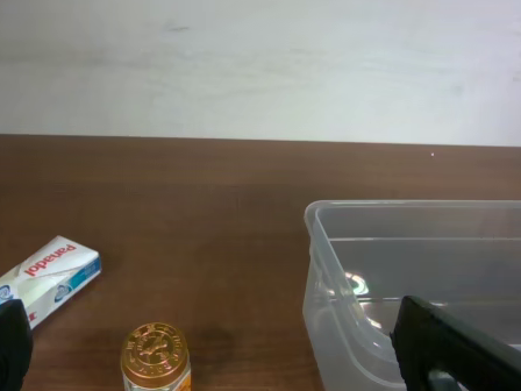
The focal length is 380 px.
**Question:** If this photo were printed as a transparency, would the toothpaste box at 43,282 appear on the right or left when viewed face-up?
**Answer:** left

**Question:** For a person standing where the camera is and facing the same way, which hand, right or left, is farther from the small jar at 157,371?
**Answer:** right

